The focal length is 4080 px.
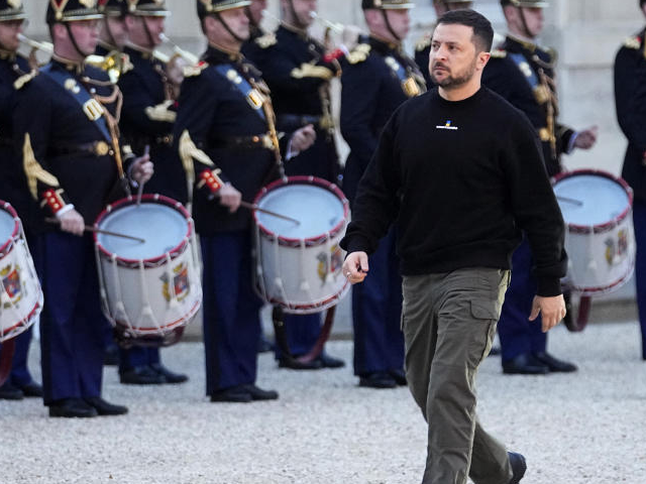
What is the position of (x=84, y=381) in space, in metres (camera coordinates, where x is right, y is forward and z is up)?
(-1.09, 18.56, -0.64)

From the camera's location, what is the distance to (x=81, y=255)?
18401 millimetres

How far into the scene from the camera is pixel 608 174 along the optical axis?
2074cm

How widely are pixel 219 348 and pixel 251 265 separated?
44 cm

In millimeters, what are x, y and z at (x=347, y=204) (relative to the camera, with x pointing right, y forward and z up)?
(116, 19126, 178)

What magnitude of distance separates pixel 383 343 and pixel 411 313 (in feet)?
25.9

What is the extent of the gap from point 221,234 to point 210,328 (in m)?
0.47

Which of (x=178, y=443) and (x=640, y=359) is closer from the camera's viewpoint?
(x=178, y=443)

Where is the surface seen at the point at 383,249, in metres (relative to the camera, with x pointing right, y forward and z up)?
(0.31, 20.70, -0.04)

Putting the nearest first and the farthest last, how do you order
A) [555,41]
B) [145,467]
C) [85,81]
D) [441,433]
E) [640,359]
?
[441,433] → [145,467] → [85,81] → [640,359] → [555,41]

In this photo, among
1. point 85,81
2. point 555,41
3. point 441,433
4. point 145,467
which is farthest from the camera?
point 555,41

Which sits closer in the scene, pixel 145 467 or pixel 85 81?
pixel 145 467

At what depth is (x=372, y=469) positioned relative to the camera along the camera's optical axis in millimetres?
15454

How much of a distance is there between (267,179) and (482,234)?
7.19 metres

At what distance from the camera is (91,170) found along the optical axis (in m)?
18.4

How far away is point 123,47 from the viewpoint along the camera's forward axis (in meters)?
22.0

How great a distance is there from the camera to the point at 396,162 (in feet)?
41.7

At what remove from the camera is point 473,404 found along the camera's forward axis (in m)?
12.4

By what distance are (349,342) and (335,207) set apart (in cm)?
556

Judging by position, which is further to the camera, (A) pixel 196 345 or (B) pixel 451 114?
(A) pixel 196 345

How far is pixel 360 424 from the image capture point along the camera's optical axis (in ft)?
58.5

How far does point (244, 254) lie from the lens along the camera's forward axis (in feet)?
63.8

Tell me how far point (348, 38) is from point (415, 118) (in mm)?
10107
